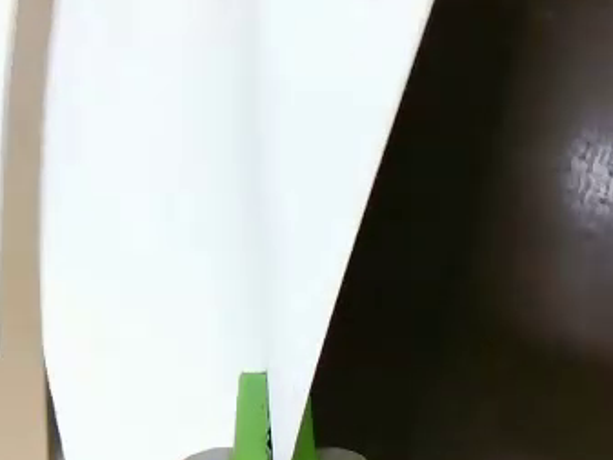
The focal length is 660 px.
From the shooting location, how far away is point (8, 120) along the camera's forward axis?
1.132 ft

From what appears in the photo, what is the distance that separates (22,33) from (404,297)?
0.849 ft

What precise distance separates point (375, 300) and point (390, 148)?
4.7 cm

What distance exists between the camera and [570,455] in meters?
0.17

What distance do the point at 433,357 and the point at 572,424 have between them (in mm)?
46

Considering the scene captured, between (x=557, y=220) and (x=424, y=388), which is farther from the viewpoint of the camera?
(x=424, y=388)

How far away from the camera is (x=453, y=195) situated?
181 millimetres

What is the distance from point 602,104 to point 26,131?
11.52 inches

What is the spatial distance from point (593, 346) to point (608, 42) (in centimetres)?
7.8

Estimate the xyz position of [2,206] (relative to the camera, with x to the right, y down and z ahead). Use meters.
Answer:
(-0.181, -0.013, 0.362)

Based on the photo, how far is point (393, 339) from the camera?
0.20 metres

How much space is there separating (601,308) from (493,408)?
4.5cm

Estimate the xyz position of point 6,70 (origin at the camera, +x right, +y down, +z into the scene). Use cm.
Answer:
(-17.1, -9.1, 34.1)

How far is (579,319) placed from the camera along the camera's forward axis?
0.16m

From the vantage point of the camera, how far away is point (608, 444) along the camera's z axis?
0.16 metres

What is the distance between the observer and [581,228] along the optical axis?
0.16 meters

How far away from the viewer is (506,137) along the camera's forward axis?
0.554ft

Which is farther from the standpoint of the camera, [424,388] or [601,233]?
[424,388]

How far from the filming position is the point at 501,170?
17.1 centimetres

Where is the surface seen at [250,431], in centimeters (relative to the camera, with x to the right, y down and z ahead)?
(-1.1, 4.0, 12.5)
